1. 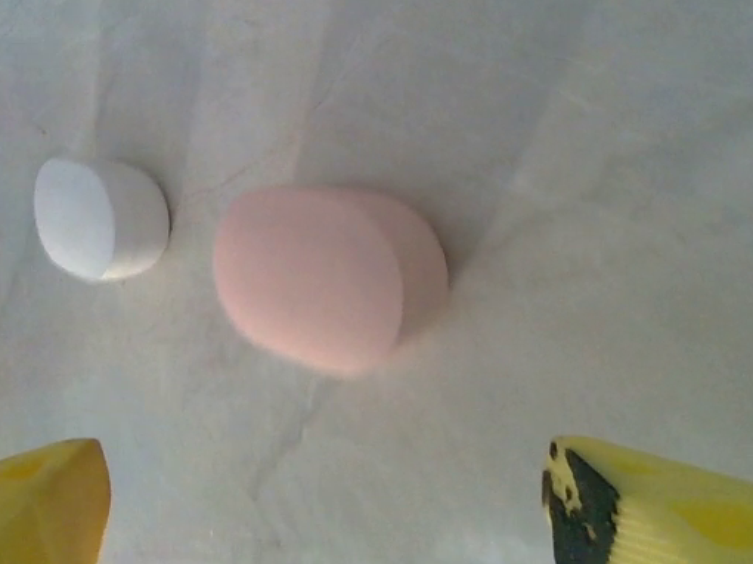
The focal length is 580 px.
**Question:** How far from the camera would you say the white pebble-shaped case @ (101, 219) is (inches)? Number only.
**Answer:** 7.4

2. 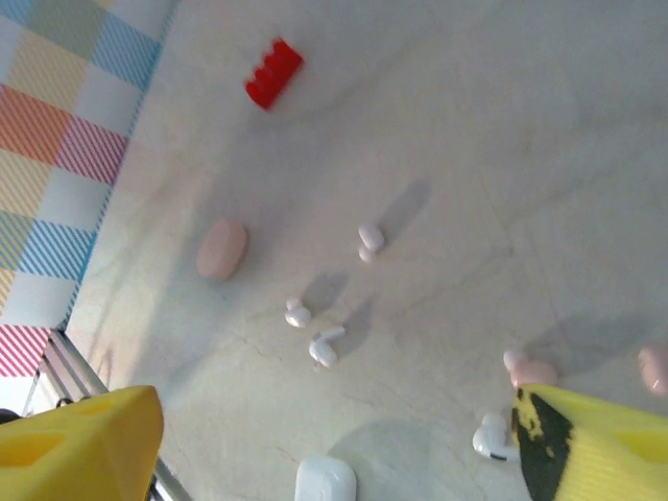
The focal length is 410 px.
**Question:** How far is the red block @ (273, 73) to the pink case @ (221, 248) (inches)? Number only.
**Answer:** 7.1

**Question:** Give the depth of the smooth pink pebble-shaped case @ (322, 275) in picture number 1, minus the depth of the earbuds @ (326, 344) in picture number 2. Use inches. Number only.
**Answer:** -6.8

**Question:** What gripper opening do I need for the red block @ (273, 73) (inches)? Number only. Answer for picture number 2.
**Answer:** 1.4

